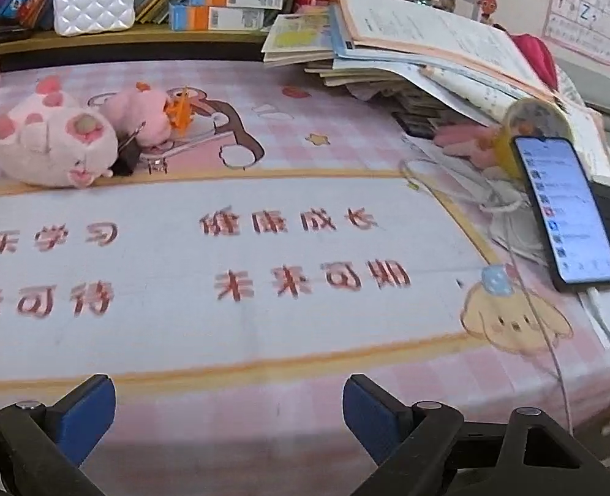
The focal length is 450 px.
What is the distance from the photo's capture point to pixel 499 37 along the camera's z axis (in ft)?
2.09

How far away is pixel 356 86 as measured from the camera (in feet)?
1.94

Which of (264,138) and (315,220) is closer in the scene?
(315,220)

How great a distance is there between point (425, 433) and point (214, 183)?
0.33 meters

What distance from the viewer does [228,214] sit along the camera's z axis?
34.7 centimetres

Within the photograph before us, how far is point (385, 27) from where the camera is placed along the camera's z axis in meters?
0.54

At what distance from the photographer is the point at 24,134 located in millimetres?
297

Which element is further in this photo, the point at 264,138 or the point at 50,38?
the point at 50,38

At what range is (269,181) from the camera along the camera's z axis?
1.297 ft

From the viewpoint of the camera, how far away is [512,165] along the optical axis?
17.72 inches

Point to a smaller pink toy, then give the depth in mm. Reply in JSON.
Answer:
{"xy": [145, 111], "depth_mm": 386}

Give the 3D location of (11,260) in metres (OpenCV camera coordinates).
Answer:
(-0.199, 0.006, 0.268)

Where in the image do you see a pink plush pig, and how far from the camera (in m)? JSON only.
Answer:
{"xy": [53, 148], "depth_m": 0.306}

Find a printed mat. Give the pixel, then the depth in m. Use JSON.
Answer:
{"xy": [151, 258], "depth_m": 0.295}

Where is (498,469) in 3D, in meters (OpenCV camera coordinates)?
(0.035, 0.036, 0.067)

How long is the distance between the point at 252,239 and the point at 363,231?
0.294ft

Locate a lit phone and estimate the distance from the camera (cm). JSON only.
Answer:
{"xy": [561, 215], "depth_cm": 37.5}

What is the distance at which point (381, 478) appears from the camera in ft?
0.22

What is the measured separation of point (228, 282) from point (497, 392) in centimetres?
18.7

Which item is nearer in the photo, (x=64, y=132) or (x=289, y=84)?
(x=64, y=132)

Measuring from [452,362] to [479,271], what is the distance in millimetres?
103
